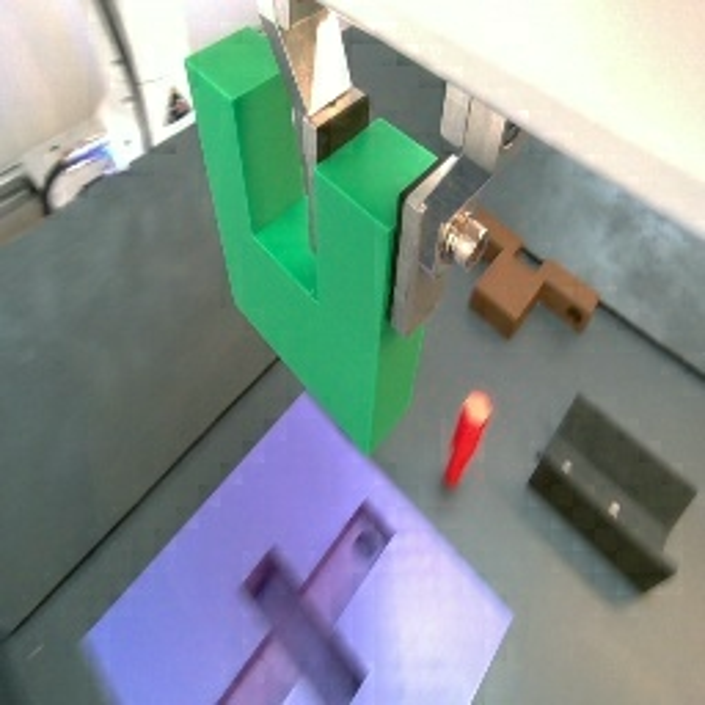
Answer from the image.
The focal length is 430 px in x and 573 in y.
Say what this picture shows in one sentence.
A metal gripper holds a green U-shaped block above a grey surface with a purple slotted base and a few other coloured parts.
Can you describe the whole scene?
A metal gripper grasps one arm of a green U-shaped piece, with a purple slab with crossing slots beneath it. To the right, a small red stick, a brown notched piece and a black angled part sit on a grey surface. Grey panels rise around the work area, and some blurry equipment shows at the upper left.
distance the point at (166, 475) and the board at (279, 593)
Give it in m. Just the number.
0.153
From this vantage point, how far off is the board at (279, 593)? Give it in m. Just the number.
0.368
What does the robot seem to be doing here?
It seems to be assembling parts, holding a green piece in its gripper near a slotted purple base.
